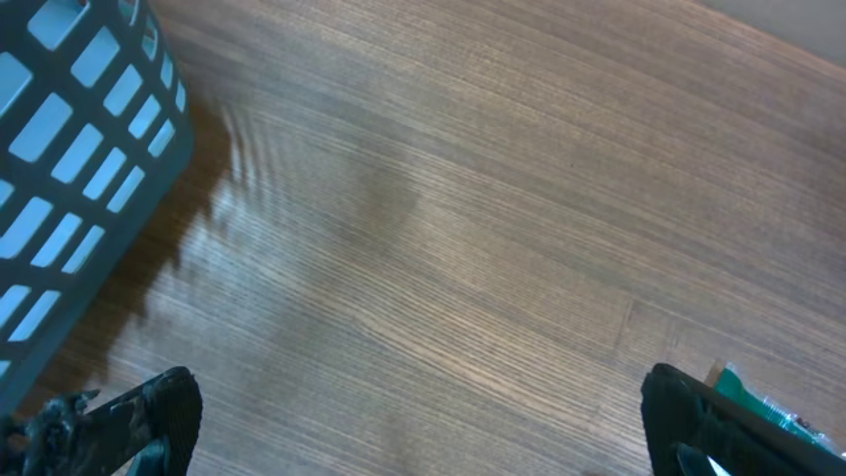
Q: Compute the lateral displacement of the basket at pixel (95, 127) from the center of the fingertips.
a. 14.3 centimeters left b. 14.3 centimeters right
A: a
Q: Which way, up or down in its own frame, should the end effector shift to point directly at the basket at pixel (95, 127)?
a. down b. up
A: b
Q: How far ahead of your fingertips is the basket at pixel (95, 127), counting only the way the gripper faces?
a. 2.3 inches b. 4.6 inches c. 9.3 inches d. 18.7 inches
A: b
